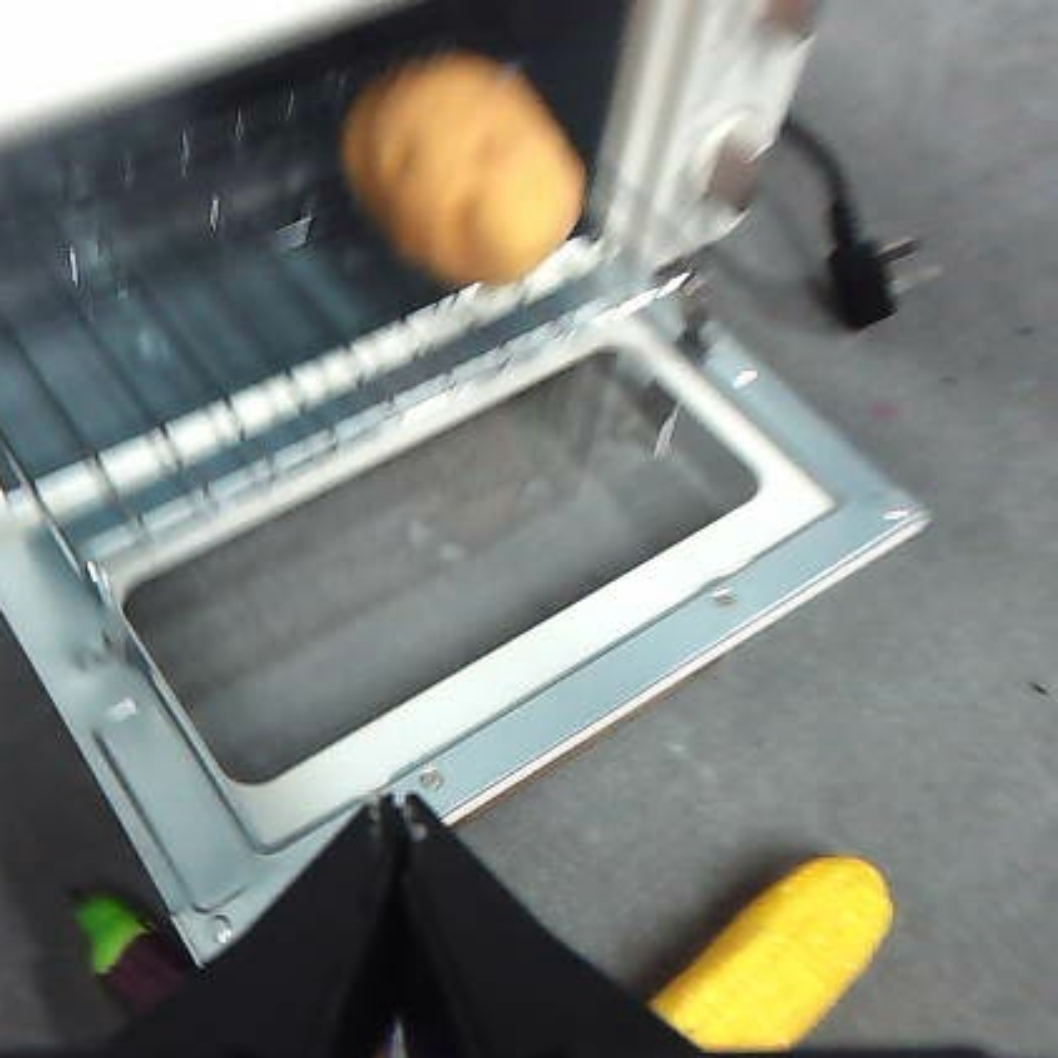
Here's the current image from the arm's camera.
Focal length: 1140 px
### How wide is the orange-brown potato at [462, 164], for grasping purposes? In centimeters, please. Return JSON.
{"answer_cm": 6.8}

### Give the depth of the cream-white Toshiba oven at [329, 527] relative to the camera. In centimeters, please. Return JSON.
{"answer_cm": 44.7}

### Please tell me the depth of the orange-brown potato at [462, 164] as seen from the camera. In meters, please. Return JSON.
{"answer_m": 0.388}

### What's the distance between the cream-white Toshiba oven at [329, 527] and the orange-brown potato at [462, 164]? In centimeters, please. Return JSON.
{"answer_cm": 14.2}

